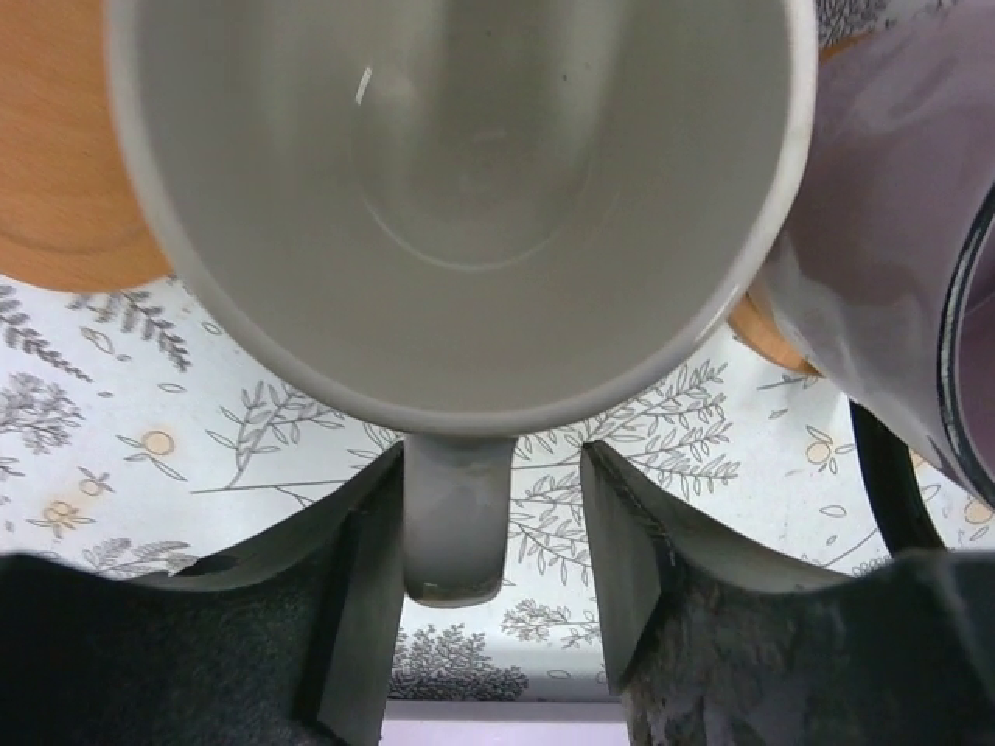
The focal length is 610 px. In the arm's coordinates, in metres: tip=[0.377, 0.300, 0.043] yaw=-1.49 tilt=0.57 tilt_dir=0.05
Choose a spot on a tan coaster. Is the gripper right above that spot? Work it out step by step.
Tan coaster: at (73, 233)
Going straight down, the gripper lands at: (500, 456)
Offset right in the picture ≈ -0.108 m
Offset up in the picture ≈ 0.053 m
Picture right, in the arm's axes = (cos(yaw), sin(yaw)) = (cos(-1.49), sin(-1.49)) = (0.081, -0.997)
Picture up, in the arm's axes = (-sin(yaw), cos(yaw)) = (0.997, 0.081)
Move = offset right × picture right + offset up × picture up = -0.108 × (0.081, -0.997) + 0.053 × (0.997, 0.081) = (0.044, 0.112) m
New position = tip + move = (0.377, 0.300) + (0.044, 0.112) = (0.421, 0.412) m
Length of the move = √(0.044² + 0.112²) = 0.120 m
Lined up (within 0.02 m)? 0.120 ≥ 0.02, so no
